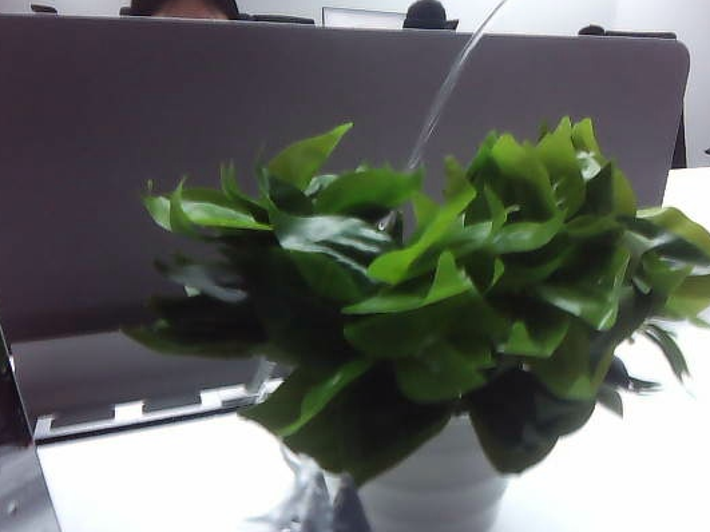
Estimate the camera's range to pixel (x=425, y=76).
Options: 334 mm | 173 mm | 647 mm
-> 647 mm
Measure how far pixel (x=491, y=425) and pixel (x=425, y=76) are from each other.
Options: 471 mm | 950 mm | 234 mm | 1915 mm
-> 471 mm
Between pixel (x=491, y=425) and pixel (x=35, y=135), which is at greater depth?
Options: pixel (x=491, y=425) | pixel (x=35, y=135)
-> pixel (x=35, y=135)
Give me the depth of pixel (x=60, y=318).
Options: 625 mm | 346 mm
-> 625 mm
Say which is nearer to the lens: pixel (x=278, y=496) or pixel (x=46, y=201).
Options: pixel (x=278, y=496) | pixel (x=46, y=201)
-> pixel (x=278, y=496)
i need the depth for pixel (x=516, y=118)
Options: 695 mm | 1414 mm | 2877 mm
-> 695 mm
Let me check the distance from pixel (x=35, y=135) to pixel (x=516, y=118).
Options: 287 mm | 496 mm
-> 496 mm
